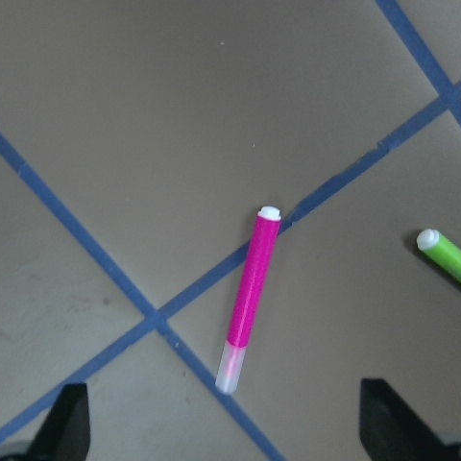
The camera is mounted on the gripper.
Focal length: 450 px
Q: What's the depth of the pink pen at pixel (268, 218) in this frame?
A: 283 millimetres
Q: Could you tell me how far to the left or right the pink pen at pixel (268, 218) is from the fingers?
A: Right: 38 millimetres
